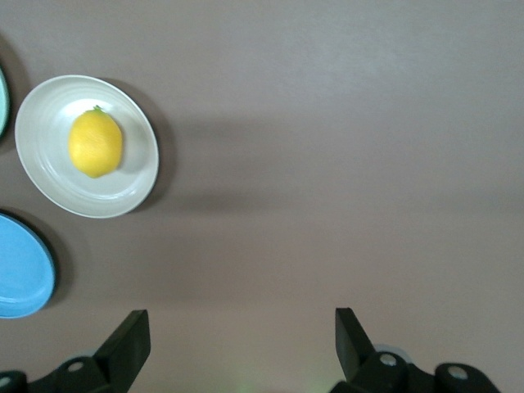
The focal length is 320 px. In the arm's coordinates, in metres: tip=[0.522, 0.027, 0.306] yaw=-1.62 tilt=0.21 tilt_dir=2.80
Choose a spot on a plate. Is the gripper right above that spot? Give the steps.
Plate: at (47, 112)
Going straight down, the gripper lands at: (267, 171)
Gap right in the image: about -0.304 m
Gap up in the image: about 0.085 m
Image right, in the arm's axes = (cos(yaw), sin(yaw)) = (cos(-1.62), sin(-1.62)) = (-0.049, -0.999)
Image up, in the arm's axes = (-sin(yaw), cos(yaw)) = (0.999, -0.049)
Move = gap right * image right + gap up * image up = -0.304 * (-0.049, -0.999) + 0.085 * (0.999, -0.049) = (0.100, 0.300) m
New position = tip + move = (0.522, 0.027) + (0.100, 0.300) = (0.622, 0.327) m
Length of the move = sqrt(0.100^2 + 0.300^2) = 0.316 m
Lined up (within 0.02 m)? 0.316 >= 0.02, so no
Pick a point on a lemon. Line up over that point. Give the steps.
Lemon: at (95, 135)
Going straight down, the gripper lands at: (267, 171)
Gap right in the image: about -0.209 m
Gap up in the image: about 0.060 m
Image right, in the arm's axes = (cos(yaw), sin(yaw)) = (cos(-1.62), sin(-1.62)) = (-0.049, -0.999)
Image up, in the arm's axes = (-sin(yaw), cos(yaw)) = (0.999, -0.049)
Move = gap right * image right + gap up * image up = -0.209 * (-0.049, -0.999) + 0.060 * (0.999, -0.049) = (0.070, 0.206) m
New position = tip + move = (0.522, 0.027) + (0.070, 0.206) = (0.592, 0.233) m
Length of the move = sqrt(0.070^2 + 0.206^2) = 0.218 m
Lined up already (within 0.02 m)? 0.218 >= 0.02, so no
